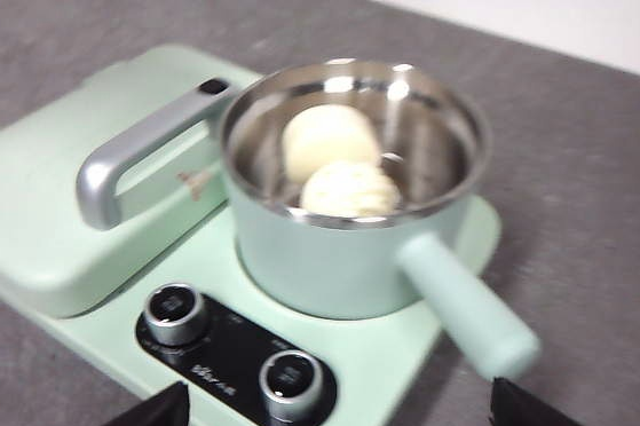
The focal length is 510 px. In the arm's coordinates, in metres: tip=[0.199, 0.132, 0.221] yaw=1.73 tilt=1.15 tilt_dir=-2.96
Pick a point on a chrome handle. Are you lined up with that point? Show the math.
Chrome handle: at (136, 155)
Going straight down, the gripper lands: below the picture
Offset right in the picture ≈ -0.127 m
Offset up in the picture ≈ 0.205 m
Picture right, in the arm's axes = (cos(yaw), sin(yaw)) = (cos(1.73), sin(1.73)) = (-0.159, 0.987)
Picture up, in the arm's axes = (-sin(yaw), cos(yaw)) = (-0.987, -0.159)
Move = offset right * picture right + offset up * picture up = -0.127 * (-0.159, 0.987) + 0.205 * (-0.987, -0.159) = (-0.182, -0.158) m
Goal = tip + move = (0.199, 0.132) + (-0.182, -0.158) = (0.017, -0.026) m
Length of the move = sqrt((-0.182)^2 + (-0.158)^2) = 0.241 m
Lined up (within 0.02 m)? 0.241 >= 0.02, so no
